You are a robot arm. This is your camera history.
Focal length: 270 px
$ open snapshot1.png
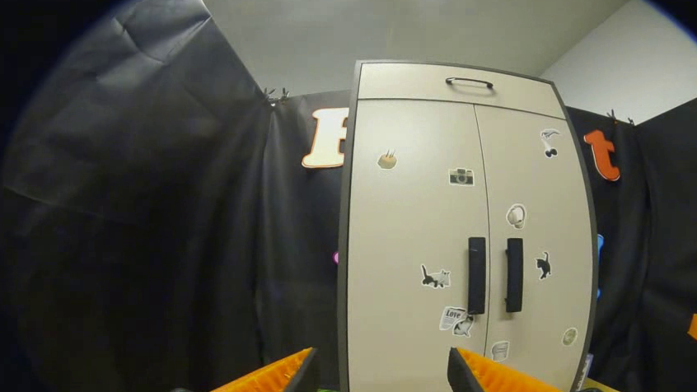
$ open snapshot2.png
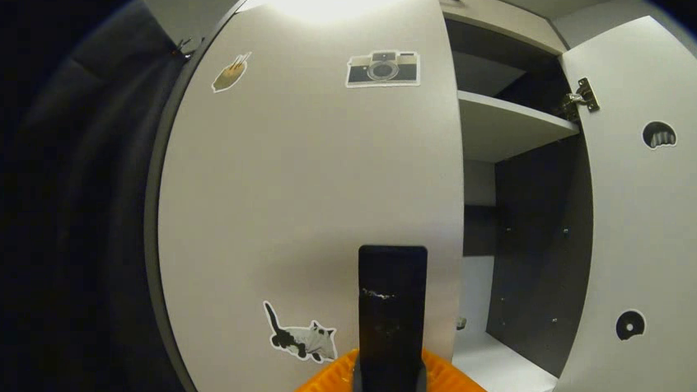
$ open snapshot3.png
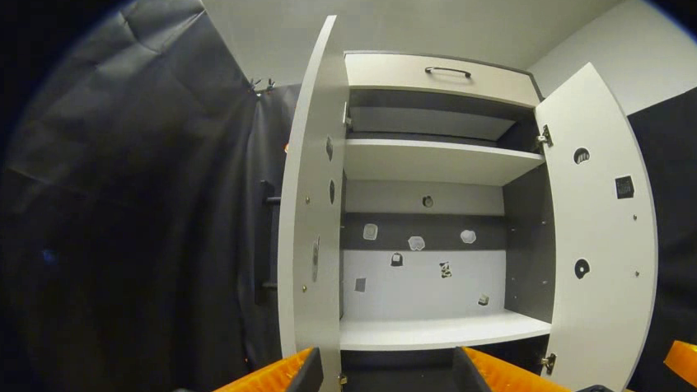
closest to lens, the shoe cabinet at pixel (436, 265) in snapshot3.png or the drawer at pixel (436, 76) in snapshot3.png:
the drawer
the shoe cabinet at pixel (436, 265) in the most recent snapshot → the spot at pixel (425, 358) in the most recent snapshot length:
33.9 centimetres
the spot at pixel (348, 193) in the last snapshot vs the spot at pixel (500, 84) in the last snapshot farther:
the spot at pixel (348, 193) in the last snapshot
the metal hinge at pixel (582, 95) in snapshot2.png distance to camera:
22.5 centimetres
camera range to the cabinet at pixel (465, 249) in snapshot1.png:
39.8 centimetres
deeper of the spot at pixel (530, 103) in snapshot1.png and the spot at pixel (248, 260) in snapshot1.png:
the spot at pixel (248, 260) in snapshot1.png
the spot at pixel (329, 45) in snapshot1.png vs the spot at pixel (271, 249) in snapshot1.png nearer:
the spot at pixel (271, 249) in snapshot1.png
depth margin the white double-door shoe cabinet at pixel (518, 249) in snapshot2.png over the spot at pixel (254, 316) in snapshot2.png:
22.5 centimetres
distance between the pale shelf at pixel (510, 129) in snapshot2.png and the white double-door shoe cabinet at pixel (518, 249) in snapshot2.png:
25.6 centimetres
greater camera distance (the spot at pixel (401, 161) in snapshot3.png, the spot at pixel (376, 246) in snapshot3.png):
the spot at pixel (376, 246) in snapshot3.png
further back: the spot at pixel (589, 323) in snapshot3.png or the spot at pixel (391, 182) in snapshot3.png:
the spot at pixel (391, 182) in snapshot3.png
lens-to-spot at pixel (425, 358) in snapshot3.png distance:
62.7 centimetres
